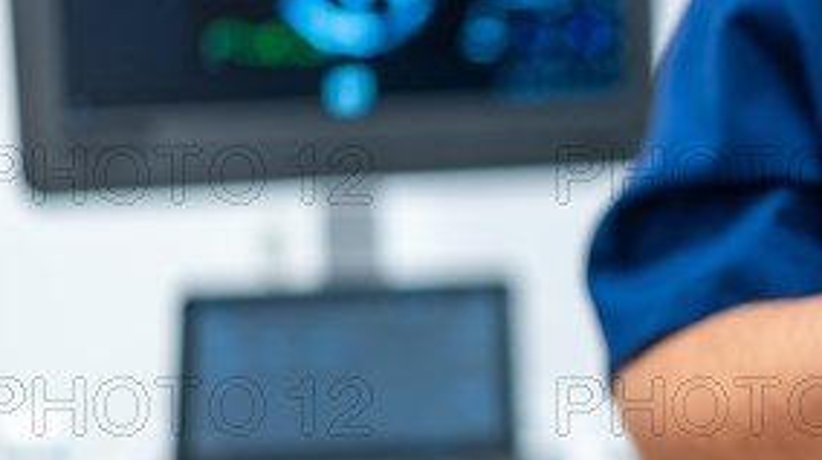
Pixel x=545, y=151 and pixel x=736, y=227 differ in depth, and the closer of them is pixel x=736, y=227.
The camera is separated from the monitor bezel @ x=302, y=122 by 7.3 feet.
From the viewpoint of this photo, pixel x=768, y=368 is 4.6 feet away.
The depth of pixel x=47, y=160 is 7.1 feet.
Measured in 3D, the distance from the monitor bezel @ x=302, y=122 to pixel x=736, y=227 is 2.7 feet.
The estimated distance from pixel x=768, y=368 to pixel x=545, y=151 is 2.9 feet.
